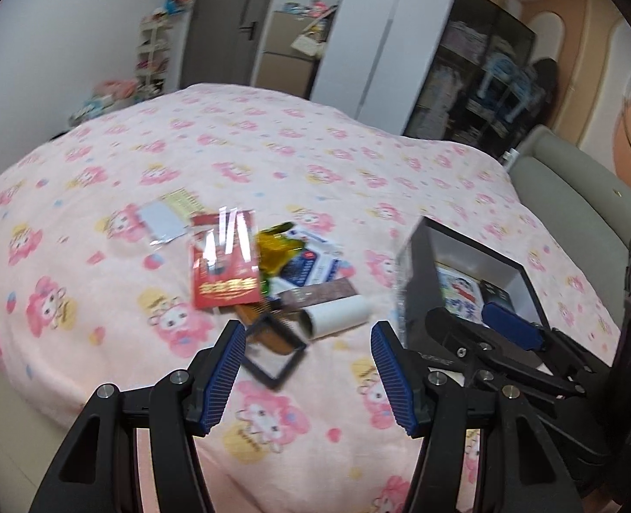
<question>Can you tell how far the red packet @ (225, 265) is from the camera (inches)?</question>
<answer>approximately 13.3 in</answer>
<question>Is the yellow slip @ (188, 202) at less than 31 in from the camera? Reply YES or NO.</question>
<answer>YES</answer>
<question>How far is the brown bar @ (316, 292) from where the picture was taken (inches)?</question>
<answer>approximately 14.6 in</answer>
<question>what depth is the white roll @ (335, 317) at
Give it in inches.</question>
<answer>approximately 13.3 in</answer>
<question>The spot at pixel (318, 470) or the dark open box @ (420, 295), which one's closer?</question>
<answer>the spot at pixel (318, 470)</answer>
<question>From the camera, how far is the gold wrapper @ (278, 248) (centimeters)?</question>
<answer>approximately 36.7 cm</answer>
